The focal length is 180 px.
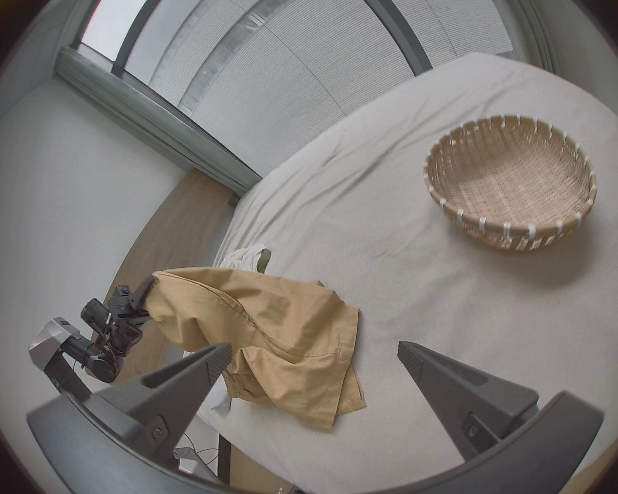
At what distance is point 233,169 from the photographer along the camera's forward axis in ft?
4.142

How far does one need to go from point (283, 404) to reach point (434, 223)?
1.248ft

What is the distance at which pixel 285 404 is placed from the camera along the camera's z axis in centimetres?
20.8

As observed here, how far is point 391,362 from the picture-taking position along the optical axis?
0.218m

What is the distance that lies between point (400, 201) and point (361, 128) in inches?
20.90

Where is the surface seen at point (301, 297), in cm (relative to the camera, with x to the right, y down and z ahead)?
(-1.4, 9.1, 32.0)

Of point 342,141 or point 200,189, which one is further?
point 200,189

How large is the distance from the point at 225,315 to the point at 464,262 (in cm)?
37.7

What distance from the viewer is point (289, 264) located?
1.693ft

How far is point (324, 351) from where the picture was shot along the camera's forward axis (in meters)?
0.264

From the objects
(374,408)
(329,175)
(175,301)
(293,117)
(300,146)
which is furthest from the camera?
(300,146)

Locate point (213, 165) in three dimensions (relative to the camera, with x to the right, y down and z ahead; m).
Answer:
(-0.724, -0.620, 1.208)

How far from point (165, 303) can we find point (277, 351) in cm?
20.1

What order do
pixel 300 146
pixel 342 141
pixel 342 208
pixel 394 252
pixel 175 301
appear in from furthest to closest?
1. pixel 300 146
2. pixel 342 141
3. pixel 342 208
4. pixel 394 252
5. pixel 175 301

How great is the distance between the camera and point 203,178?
126.5 centimetres

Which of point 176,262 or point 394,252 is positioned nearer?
point 394,252

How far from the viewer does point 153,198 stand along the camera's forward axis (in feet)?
3.216

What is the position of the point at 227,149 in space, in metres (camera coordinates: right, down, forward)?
(-0.637, -0.765, 1.245)

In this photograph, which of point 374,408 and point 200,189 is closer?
point 374,408

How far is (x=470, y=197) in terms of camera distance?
24.1 cm

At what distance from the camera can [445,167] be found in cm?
26.3

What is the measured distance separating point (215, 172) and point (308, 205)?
3.523 feet

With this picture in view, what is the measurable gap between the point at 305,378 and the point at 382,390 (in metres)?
0.116
